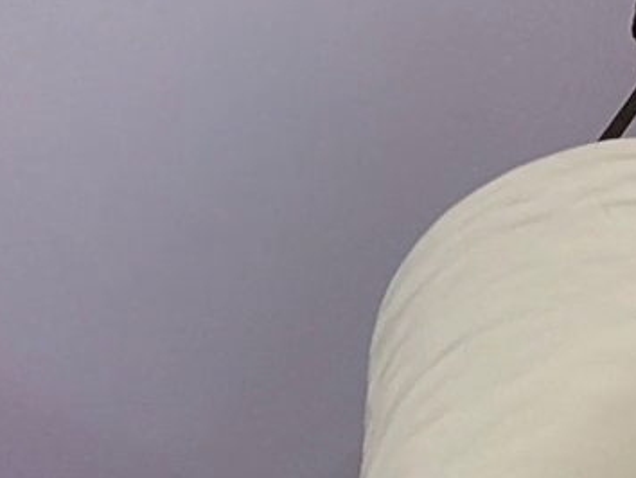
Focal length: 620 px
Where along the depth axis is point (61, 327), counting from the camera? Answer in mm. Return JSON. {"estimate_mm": 575}
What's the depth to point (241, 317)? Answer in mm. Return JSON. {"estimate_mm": 581}
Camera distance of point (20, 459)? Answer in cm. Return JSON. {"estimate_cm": 59.1}
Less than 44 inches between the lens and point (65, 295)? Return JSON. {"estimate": true}
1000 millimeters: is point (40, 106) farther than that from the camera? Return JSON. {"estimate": false}
